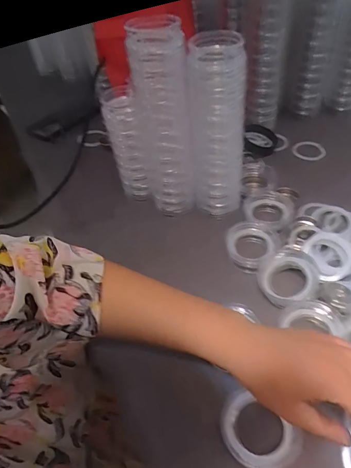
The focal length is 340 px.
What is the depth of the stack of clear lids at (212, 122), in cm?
44.8
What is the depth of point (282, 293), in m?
0.388
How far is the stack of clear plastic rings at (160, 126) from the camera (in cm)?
44.1
